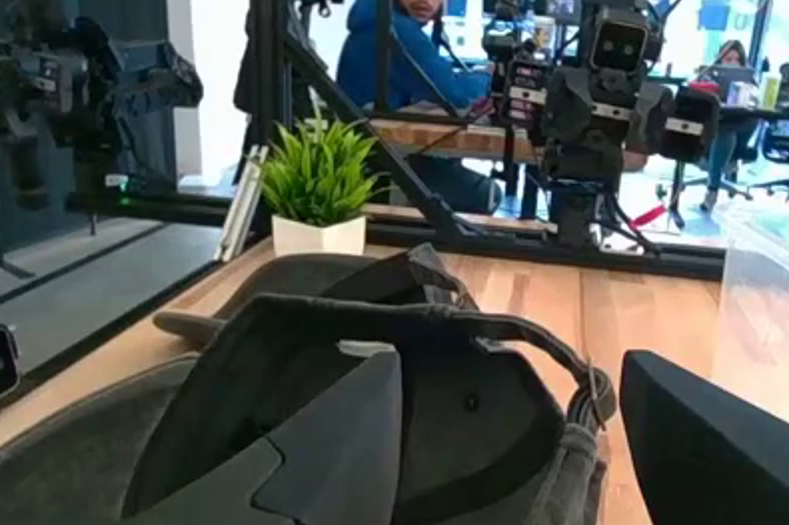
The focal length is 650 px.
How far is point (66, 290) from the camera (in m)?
2.801
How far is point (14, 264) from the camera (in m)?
3.028
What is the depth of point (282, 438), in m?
0.075
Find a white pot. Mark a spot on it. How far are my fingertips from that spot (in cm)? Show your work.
Where the fingertips would meet: at (528, 391), depth ≈ 10.9 cm
White pot: at (300, 238), depth ≈ 62.3 cm
Forward = object depth − fingertip depth = 62.3 − 10.9 = 51.4 cm
Right of the fingertips ≈ -16.9 cm
Down from the fingertips ≈ -5.9 cm
Straight-line distance = √(forward² + right² + down²) = √(51.4² + (-16.9)² + (-5.9)²) = 54.4 cm
